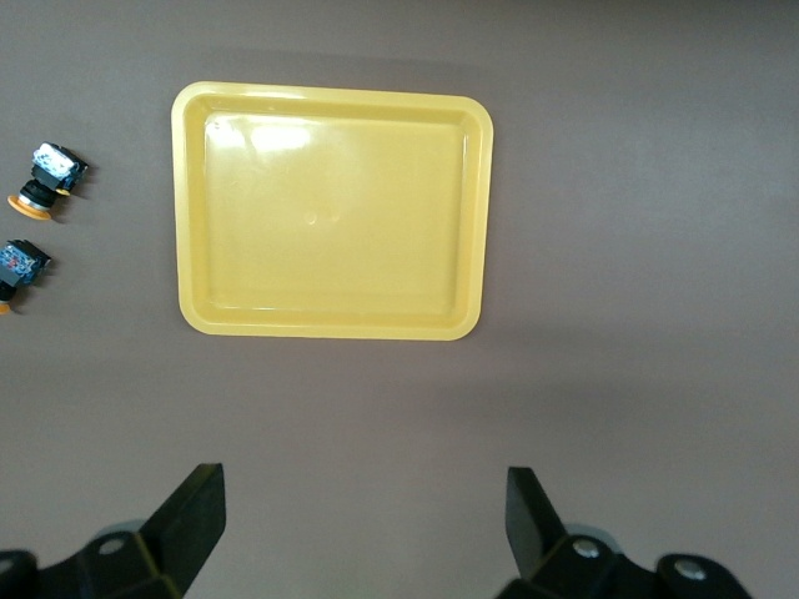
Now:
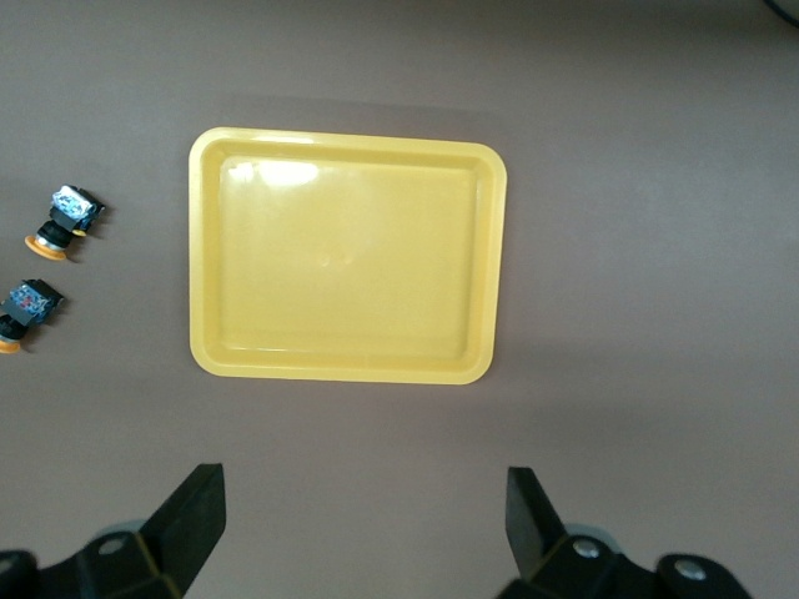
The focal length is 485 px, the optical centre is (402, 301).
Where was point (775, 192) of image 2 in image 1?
[764, 146]
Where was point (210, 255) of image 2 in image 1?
[196, 213]
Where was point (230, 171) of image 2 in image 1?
[214, 128]
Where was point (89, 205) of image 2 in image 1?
[71, 163]
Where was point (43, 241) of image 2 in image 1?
[26, 200]
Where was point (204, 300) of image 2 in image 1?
[191, 259]
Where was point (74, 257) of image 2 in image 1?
[59, 217]
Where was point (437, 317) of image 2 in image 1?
[425, 274]
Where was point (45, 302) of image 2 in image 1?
[32, 263]
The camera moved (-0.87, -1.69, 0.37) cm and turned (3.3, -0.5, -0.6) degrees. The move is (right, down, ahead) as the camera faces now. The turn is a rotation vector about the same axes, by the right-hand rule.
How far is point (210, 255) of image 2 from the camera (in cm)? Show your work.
In image 1: (196, 213)
Lens distortion: small
Corrected for the turn = (196, 213) rotated by (-3.3, 0.5, 0.6) degrees = (204, 240)
Disparity in y = 240 - 255 = -15 px
Pixels from centre = 240 - 301 = -61 px
Depth = (focal length × move down - pixels from centre × move ahead) / disparity = (485 × (-1.69) - (-61) × 0.37) / (-15) = (-819.65 - (-22.57)) / (-15) = -797.08 / (-15) = 53.1 cm
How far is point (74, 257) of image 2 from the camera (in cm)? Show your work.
In image 1: (59, 217)
Lens distortion: small
Corrected for the turn = (59, 217) rotated by (-3.3, 0.5, 0.6) degrees = (69, 242)
Disparity in y = 242 - 257 = -15 px
Pixels from centre = 242 - 301 = -59 px
Depth = (focal length × move down - pixels from centre × move ahead) / disparity = (485 × (-1.69) - (-59) × 0.37) / (-15) = (-819.65 - (-21.83)) / (-15) = -797.82 / (-15) = 53.2 cm
